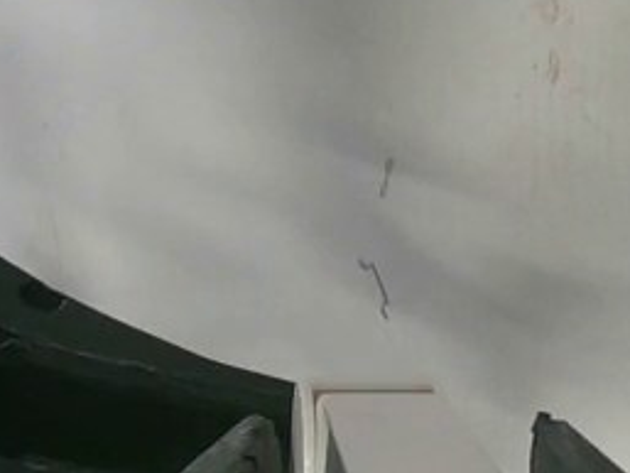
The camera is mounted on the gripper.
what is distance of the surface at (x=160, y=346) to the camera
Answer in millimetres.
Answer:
203
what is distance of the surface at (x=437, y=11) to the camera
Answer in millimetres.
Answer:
234
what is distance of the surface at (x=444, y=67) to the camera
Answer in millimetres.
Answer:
236
